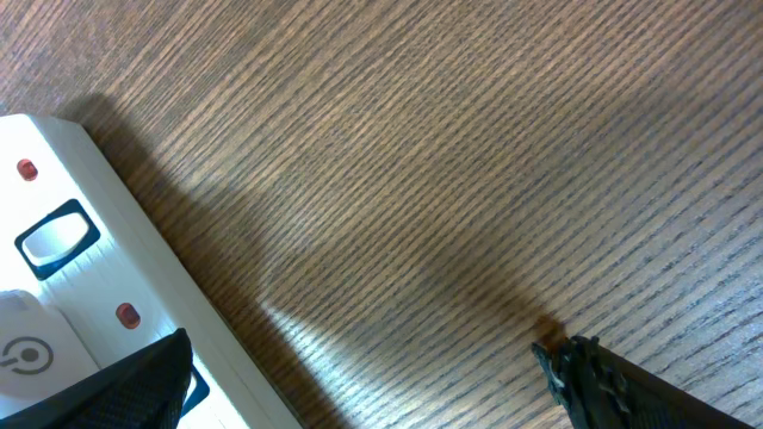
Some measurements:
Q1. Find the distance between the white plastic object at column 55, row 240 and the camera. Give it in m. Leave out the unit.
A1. 0.109

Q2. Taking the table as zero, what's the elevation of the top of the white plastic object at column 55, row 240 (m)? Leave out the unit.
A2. 0.025

